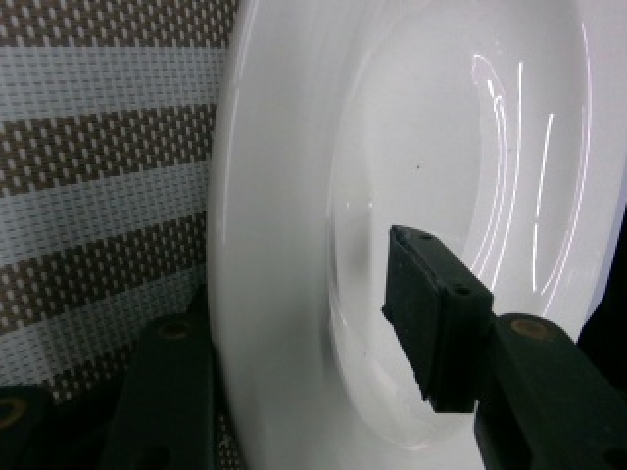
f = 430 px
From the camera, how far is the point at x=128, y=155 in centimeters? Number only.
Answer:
7.8
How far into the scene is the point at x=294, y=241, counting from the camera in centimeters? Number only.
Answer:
7.0
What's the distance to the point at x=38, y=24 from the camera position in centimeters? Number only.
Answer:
6.4
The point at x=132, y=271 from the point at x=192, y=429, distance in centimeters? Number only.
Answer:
4.3
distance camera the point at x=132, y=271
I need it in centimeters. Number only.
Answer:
8.2
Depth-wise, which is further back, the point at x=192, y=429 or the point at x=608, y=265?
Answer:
point at x=608, y=265
